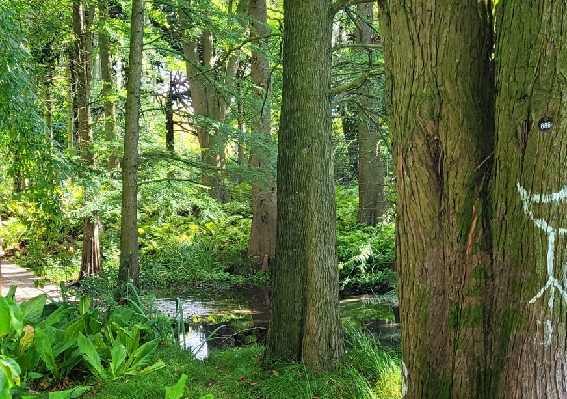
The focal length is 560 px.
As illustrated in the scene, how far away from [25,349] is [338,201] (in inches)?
414

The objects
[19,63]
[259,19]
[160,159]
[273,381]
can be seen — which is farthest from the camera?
[259,19]

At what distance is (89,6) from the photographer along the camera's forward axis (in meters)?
9.20

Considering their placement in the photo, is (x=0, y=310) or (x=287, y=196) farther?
(x=287, y=196)

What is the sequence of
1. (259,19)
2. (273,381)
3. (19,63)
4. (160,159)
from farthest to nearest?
(259,19)
(160,159)
(19,63)
(273,381)

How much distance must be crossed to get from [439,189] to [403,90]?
0.38 m

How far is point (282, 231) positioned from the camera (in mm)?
5071

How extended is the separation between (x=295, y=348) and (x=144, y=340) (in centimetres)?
168

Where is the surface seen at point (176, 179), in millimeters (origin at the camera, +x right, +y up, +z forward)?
(-1390, 260, 7090)

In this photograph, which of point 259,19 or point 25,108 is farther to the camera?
point 259,19

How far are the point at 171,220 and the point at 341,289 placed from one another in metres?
5.42

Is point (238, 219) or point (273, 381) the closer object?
point (273, 381)

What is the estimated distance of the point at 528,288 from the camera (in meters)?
1.89

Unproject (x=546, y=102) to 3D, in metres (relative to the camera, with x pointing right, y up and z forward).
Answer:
(0.80, 0.30, 1.82)

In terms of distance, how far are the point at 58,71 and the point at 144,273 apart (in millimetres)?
4063

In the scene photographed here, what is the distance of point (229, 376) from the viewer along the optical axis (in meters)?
4.83

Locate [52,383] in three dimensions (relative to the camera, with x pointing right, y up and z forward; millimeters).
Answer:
(-1856, -1478, 4304)

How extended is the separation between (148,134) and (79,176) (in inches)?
245

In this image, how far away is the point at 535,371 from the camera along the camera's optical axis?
1871 mm

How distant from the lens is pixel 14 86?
6.29 meters

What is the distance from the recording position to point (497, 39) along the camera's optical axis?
6.36ft

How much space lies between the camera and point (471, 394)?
2.01 meters

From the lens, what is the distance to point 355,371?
14.8 feet
